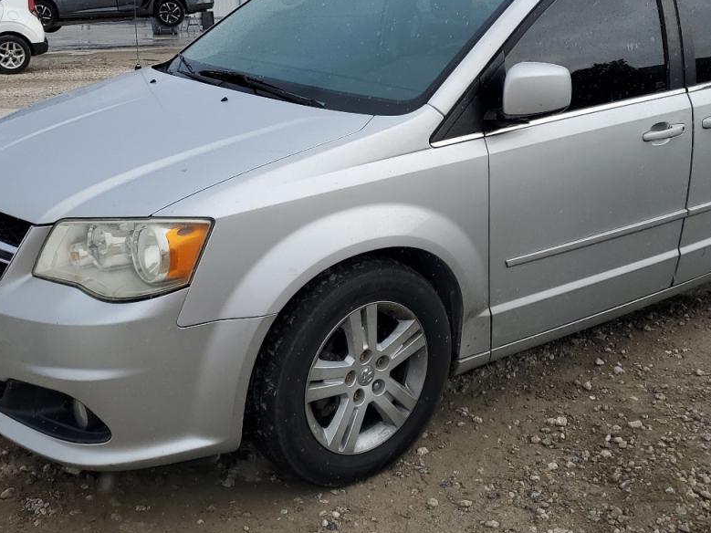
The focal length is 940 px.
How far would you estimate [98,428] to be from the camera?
9.01ft

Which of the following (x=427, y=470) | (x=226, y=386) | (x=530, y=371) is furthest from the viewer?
(x=530, y=371)

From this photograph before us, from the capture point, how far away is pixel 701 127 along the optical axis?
12.4 ft

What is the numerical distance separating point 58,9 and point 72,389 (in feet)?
65.5

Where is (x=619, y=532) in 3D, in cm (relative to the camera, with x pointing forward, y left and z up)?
(290, -81, -81)

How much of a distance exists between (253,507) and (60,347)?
0.82 metres

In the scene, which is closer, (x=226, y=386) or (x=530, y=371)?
(x=226, y=386)

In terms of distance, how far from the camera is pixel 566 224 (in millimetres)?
3388

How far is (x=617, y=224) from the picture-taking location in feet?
11.7

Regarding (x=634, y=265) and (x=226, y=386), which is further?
(x=634, y=265)

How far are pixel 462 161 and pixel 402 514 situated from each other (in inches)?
44.6

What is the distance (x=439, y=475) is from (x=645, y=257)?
4.17 feet

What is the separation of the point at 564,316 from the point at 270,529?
1360 millimetres

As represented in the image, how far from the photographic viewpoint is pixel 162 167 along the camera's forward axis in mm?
2811

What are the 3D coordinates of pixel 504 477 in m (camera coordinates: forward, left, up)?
(3.19, -0.50, -0.71)

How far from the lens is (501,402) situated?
3.71m

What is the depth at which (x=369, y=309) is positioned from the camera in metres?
2.92

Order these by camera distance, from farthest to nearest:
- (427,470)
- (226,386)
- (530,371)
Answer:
1. (530,371)
2. (427,470)
3. (226,386)

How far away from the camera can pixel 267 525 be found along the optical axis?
295 cm

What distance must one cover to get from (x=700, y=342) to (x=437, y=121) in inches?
76.8

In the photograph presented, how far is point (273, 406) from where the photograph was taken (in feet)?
9.19

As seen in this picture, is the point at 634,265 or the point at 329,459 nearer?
the point at 329,459

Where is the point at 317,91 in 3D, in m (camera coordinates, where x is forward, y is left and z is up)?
(3.28, 0.13, 0.61)
